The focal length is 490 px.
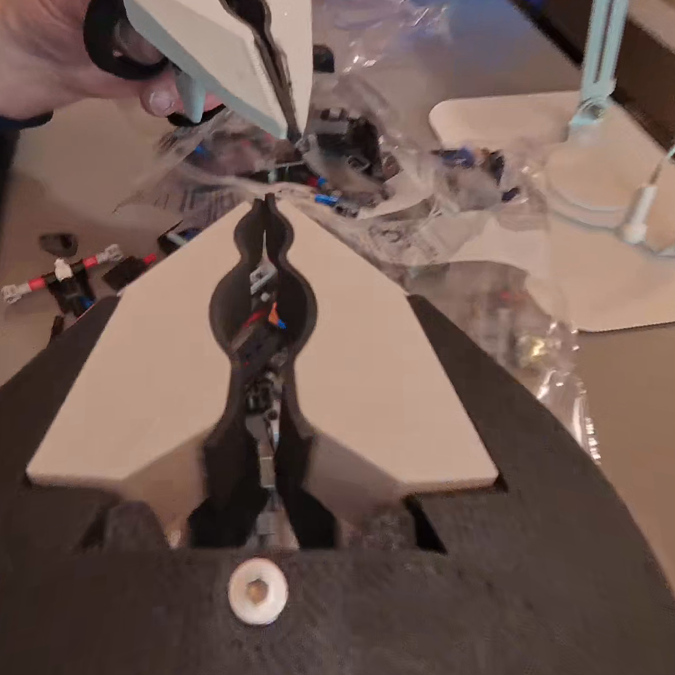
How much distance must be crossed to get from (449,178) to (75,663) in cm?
26.0

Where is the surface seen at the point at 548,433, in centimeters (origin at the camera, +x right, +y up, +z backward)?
(2.8, -1.2, -7.9)

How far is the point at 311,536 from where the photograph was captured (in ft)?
0.791

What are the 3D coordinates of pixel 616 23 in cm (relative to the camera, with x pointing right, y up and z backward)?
(18.8, 21.9, -33.8)

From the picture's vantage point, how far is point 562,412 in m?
0.265

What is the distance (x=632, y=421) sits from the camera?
0.297 metres

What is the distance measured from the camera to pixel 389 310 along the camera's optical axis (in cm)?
9.5

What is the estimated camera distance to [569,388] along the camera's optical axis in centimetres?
25.1

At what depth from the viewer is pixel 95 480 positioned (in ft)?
0.209

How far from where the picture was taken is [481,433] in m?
0.077

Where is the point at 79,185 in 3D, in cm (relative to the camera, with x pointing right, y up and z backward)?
(-18.6, 11.0, -31.7)

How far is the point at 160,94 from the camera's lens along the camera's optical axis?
194mm

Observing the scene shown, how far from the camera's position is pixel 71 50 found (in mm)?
197
